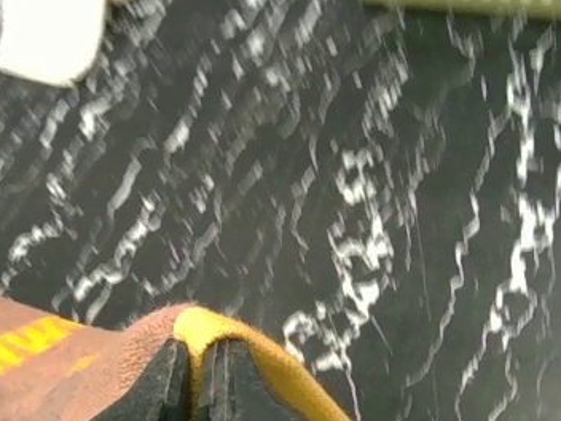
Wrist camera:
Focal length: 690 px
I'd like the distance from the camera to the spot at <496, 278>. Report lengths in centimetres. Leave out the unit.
44.4

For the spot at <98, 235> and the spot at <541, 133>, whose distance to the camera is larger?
spot at <98, 235>

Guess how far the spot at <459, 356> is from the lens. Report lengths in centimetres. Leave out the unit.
43.1

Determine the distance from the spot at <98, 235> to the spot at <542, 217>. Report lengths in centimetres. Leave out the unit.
37.5

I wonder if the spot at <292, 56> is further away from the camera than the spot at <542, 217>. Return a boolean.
true

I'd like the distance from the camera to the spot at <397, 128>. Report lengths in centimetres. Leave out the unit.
53.2

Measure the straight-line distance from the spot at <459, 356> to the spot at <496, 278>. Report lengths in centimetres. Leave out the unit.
5.5

